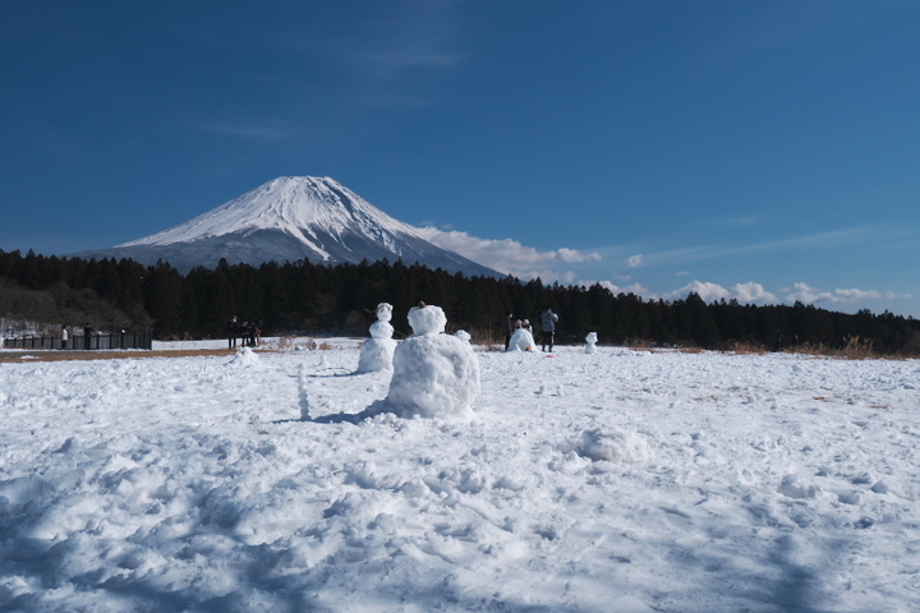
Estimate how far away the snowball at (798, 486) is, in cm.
399.4
